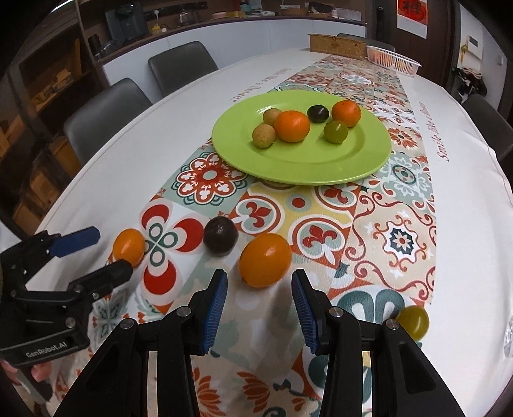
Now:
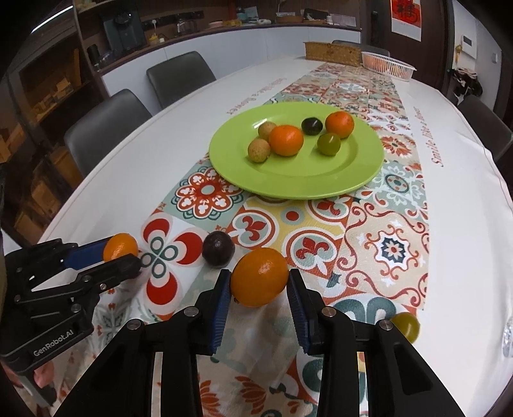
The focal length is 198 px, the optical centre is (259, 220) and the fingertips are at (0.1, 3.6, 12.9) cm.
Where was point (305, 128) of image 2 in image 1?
[310, 115]
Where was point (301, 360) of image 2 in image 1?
[307, 355]
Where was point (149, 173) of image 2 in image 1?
[149, 159]
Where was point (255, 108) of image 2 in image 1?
[260, 95]
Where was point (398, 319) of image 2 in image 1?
[407, 313]
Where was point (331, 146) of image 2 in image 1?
[338, 134]
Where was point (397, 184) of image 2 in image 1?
[404, 175]
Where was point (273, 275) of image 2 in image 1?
[278, 263]
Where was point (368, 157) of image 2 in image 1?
[375, 146]
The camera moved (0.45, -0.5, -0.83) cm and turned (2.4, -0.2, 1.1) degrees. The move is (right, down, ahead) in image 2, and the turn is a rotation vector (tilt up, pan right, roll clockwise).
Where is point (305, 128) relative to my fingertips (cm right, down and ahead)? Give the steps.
Match in image 1: (310, 115)
Lens distortion: too large to triangulate
Depth by eye: about 24.0 cm
Right of the camera: about 6.1 cm
Down from the camera: about -12.4 cm
From the fingertips = (right, down, depth) - fingertips = (6.1, -12.4, 24.0) - (0.1, 3.6, 12.9) = (6.0, -16.0, 11.1) cm
Between the fingers? no
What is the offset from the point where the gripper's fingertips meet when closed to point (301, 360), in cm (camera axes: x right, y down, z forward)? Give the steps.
Match in image 1: (307, 355)
Lens distortion: too large to triangulate
Depth by eye: about 10.9 cm
Right of the camera: about 2.9 cm
Down from the camera: about 9.6 cm
From the fingertips = (right, down, depth) - fingertips = (2.9, 9.6, 10.9) - (0.1, 3.6, 12.9) = (2.8, 6.0, -2.0) cm
Between the fingers? no
